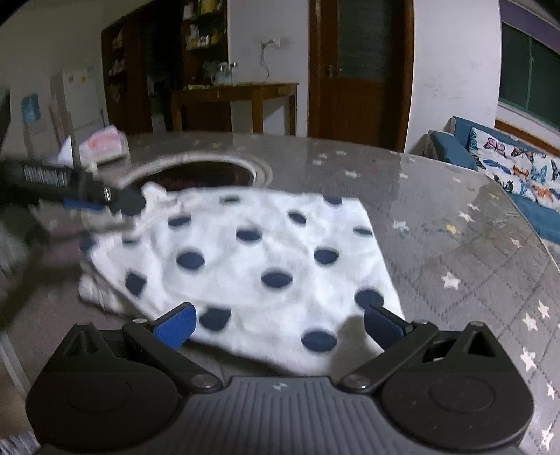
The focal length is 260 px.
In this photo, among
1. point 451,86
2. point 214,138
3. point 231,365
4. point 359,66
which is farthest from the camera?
point 359,66

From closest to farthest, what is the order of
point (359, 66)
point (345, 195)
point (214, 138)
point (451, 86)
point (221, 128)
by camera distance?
point (345, 195)
point (214, 138)
point (451, 86)
point (359, 66)
point (221, 128)

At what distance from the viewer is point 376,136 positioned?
213.7 centimetres

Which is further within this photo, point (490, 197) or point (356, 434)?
point (490, 197)

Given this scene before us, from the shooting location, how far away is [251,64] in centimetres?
197.9

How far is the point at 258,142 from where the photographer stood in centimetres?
56.3

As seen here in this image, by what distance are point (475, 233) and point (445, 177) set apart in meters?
0.209

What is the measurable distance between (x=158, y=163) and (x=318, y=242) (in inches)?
16.64

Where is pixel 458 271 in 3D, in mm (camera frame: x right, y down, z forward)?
(175, 27, 212)

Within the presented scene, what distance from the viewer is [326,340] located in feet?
0.456

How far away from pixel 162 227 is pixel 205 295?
8.2 cm

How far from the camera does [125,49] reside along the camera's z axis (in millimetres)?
2290

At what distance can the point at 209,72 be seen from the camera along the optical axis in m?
2.111

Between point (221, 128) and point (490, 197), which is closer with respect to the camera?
point (490, 197)

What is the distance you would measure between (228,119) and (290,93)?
799 millimetres

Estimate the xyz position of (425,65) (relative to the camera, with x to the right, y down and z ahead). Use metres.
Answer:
(1.129, -1.377, 1.428)

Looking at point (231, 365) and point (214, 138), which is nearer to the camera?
point (231, 365)

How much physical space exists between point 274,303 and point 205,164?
379 millimetres

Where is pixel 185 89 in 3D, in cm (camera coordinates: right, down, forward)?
(-70.2, -114.0, 160.0)

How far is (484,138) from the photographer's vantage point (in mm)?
1366

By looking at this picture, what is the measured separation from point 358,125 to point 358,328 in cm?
239.8

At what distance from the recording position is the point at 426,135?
5.748ft

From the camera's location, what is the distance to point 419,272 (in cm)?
21.3
